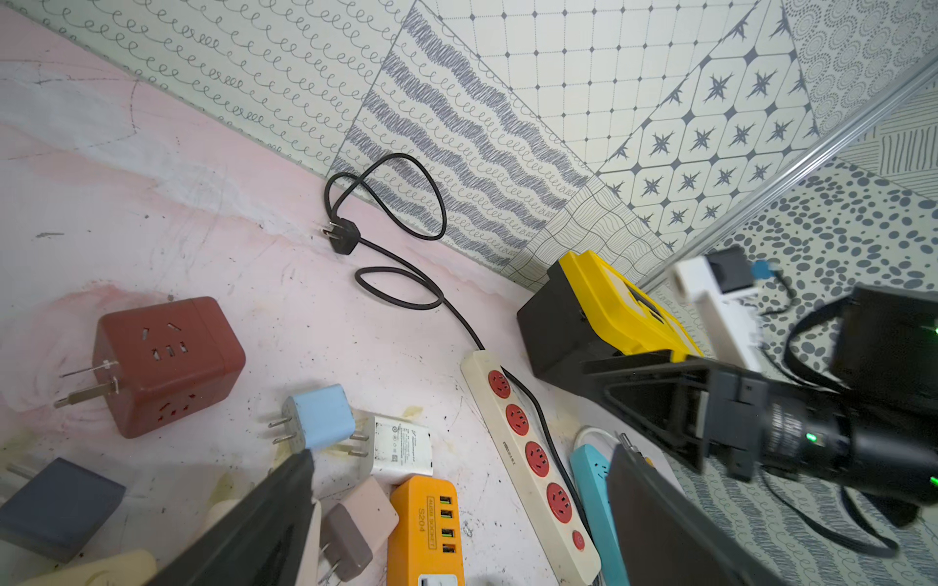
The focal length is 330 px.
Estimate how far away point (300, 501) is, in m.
0.089
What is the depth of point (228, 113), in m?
0.464
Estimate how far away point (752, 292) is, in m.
0.235
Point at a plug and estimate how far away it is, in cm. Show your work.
Pixel: (317, 420)
Edges: (301, 393), (319, 448)
Size in pixels = sqrt((319 - 301)^2 + (448 - 393)^2) = 58 px
Physical size: about 4.2 cm
Distance = focal length * physical size / size in pixels = 330 * 4.2 / 58 = 23.9 cm
